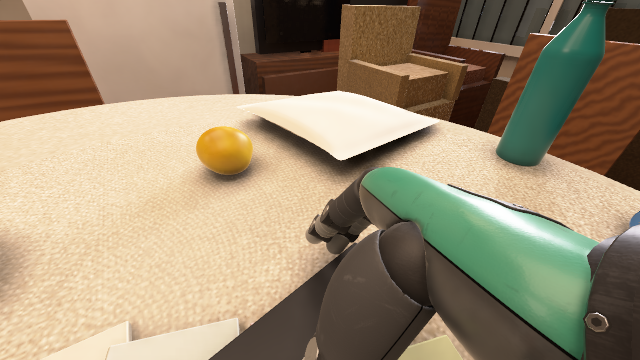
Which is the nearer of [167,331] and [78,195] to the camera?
[167,331]

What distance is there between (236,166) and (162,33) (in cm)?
137.4

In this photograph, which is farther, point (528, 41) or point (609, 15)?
point (609, 15)

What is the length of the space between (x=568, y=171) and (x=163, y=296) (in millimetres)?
608

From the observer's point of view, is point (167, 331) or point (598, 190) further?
point (598, 190)

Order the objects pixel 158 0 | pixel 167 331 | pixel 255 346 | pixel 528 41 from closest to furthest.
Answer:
1. pixel 255 346
2. pixel 167 331
3. pixel 528 41
4. pixel 158 0

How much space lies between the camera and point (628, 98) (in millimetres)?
786

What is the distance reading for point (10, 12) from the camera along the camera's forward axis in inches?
59.23

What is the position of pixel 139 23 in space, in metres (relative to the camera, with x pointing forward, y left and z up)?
(1.261, 0.872, 0.756)

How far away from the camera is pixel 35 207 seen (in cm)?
33.1

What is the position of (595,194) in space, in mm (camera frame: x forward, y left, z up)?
(387, -409, -22)

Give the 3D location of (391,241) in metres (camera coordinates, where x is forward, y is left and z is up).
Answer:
(0.094, -0.026, -0.022)

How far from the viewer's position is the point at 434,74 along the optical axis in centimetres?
167.2

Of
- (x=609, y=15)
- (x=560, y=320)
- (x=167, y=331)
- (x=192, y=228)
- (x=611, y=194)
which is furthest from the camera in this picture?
(x=609, y=15)

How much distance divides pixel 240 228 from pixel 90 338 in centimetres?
15.2

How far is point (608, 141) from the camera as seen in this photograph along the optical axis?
33.40 inches

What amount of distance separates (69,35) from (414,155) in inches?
46.81

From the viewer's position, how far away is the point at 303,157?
1.486ft

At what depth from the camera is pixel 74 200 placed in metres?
0.34

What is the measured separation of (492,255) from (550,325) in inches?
0.68

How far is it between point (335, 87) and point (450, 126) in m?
1.92

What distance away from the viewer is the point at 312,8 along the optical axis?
2080 mm

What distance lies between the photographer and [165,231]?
0.999 feet
